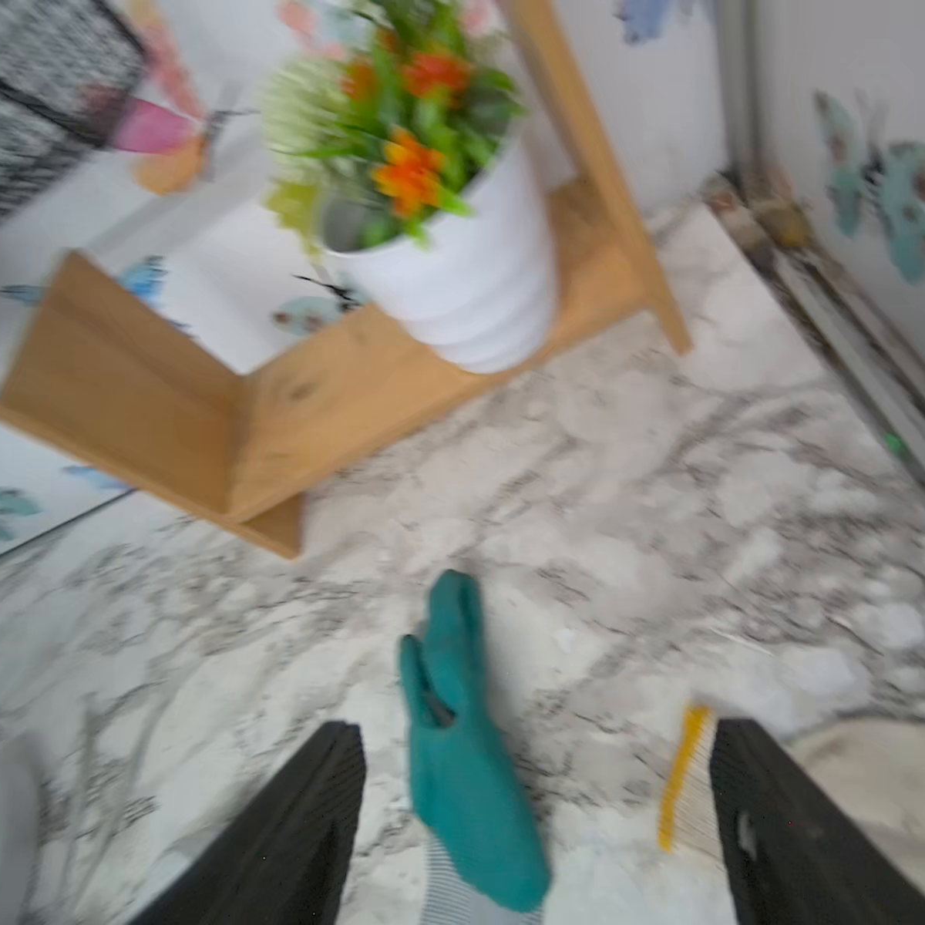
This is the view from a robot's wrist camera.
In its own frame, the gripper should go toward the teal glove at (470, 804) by 29 mm to the left and 188 mm down.
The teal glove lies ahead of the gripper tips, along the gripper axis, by 107 mm.
